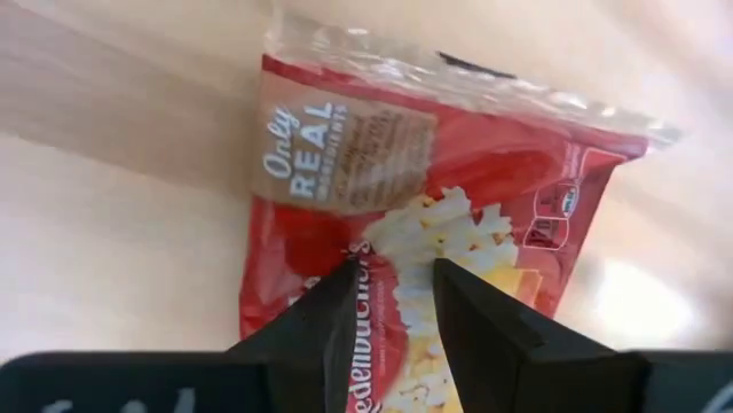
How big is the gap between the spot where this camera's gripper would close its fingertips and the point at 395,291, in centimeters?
0.7

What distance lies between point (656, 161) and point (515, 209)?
0.204 feet

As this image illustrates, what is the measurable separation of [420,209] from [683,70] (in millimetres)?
96

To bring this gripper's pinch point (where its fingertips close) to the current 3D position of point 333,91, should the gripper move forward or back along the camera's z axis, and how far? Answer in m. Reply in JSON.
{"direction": "back", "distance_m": 0.021}

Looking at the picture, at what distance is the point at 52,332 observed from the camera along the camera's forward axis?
0.106 m

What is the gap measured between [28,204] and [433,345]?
0.389 ft

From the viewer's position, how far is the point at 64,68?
79mm

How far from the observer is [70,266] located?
0.099 meters

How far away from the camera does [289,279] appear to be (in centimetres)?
10.3

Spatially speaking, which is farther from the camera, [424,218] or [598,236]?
[598,236]

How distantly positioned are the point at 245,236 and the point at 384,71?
0.195ft

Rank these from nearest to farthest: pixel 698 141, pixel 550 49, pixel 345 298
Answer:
1. pixel 345 298
2. pixel 550 49
3. pixel 698 141

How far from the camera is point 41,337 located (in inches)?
4.17

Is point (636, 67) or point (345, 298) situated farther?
point (636, 67)

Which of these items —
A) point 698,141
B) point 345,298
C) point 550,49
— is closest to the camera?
point 345,298

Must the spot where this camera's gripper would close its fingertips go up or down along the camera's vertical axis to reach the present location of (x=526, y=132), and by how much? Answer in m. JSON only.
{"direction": "up", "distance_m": 0.040}

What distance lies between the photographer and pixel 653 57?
111 mm

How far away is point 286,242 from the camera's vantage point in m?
0.099

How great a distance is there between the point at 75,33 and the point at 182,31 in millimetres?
21

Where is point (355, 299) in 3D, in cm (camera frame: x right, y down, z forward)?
(-0.2, 2.3, 9.2)

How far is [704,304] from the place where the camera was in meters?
0.174

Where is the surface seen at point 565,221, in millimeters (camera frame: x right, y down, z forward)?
(64, 4, 119)

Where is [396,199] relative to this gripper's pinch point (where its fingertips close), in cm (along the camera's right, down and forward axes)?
(-0.2, -2.1, -0.8)

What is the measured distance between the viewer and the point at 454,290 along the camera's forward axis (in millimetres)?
86

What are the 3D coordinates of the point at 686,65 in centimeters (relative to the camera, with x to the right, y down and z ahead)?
(10.0, -4.5, 11.5)

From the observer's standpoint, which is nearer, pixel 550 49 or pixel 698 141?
pixel 550 49

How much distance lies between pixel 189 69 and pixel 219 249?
0.049m
